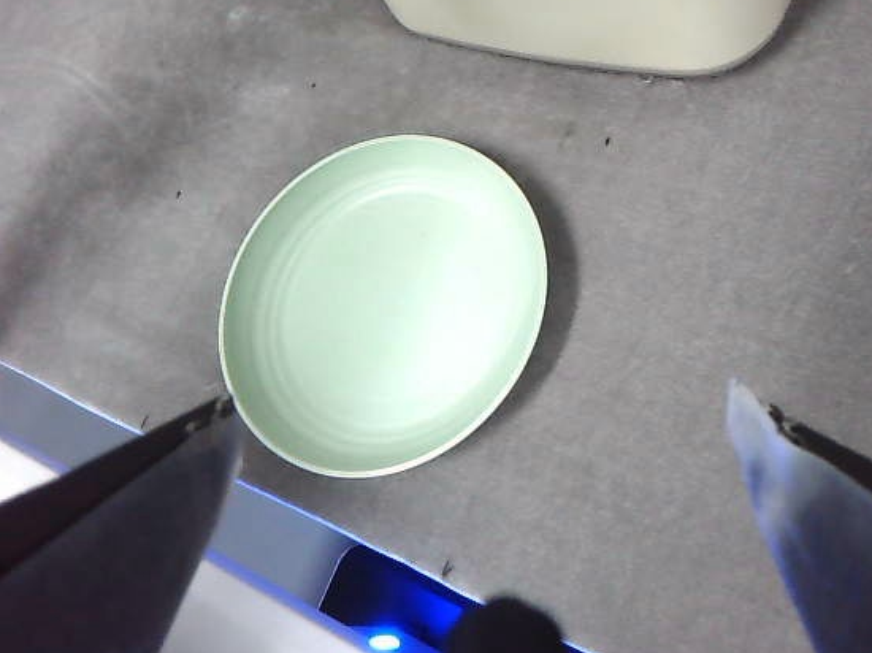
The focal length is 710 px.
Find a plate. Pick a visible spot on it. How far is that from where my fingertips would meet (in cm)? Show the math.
Where the fingertips would meet: pixel (492, 414), depth ≈ 13.4 cm
Plate: pixel (386, 295), depth ≈ 41.6 cm
Ahead = object depth − fingertip depth = 41.6 − 13.4 = 28.2 cm
Right of the fingertips ≈ -6.2 cm
Down from the fingertips ≈ -1.5 cm
Straight-line distance = √(ahead² + right² + down²) = √(28.2² + (-6.2)² + (-1.5)²) = 28.9 cm
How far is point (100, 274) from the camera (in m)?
0.497
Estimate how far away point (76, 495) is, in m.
0.090
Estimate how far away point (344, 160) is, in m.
0.434
